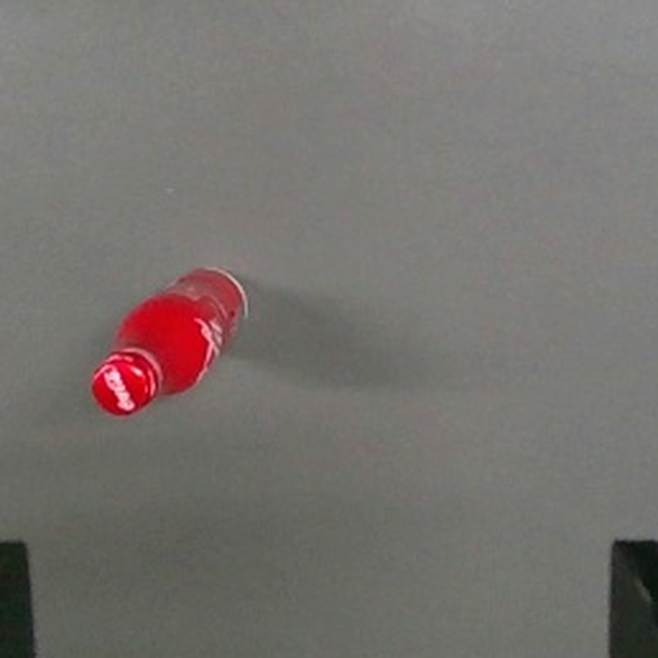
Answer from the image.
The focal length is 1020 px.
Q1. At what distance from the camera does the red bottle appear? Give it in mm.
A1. Roughly 489 millimeters from the viewpoint.

